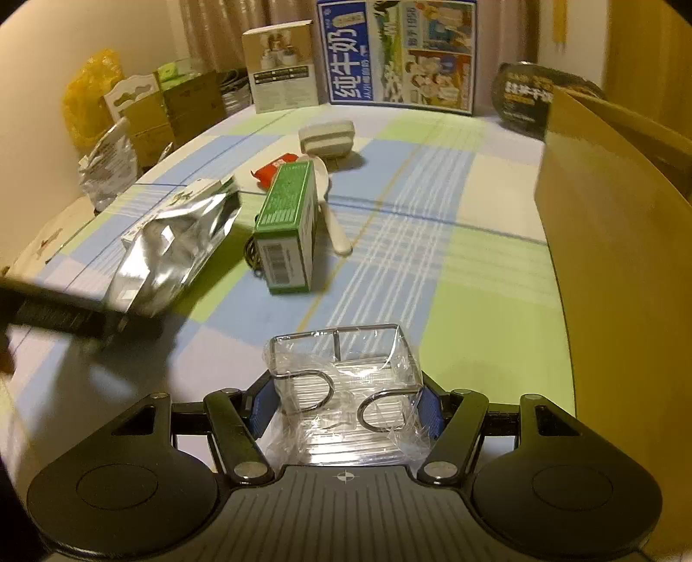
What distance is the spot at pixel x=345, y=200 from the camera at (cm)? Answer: 31.2 centimetres
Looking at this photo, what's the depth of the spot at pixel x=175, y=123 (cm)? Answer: 95.2 centimetres
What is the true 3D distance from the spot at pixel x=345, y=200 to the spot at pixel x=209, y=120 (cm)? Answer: 121.7 centimetres
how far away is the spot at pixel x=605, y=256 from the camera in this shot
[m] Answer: 0.134 metres
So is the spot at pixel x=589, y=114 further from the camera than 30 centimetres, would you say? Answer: No
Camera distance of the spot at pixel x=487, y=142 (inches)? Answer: 15.8 inches
